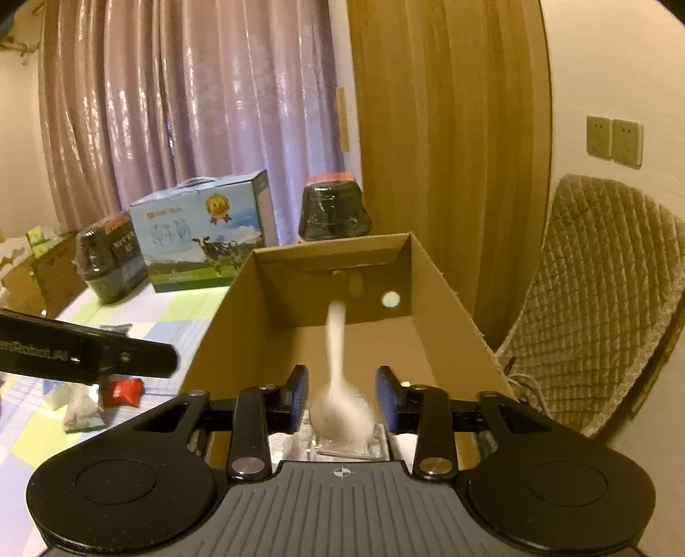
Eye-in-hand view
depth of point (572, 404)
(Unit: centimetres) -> Approx. 51.8 cm.
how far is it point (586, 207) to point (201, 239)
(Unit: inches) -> Approx. 29.5 in.
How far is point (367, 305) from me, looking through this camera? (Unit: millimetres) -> Approx. 438 mm.
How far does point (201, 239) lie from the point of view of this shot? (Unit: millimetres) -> Approx. 540 mm.
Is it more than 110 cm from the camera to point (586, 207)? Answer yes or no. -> No.
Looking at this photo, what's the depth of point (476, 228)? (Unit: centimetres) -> Approx. 71.6 cm.
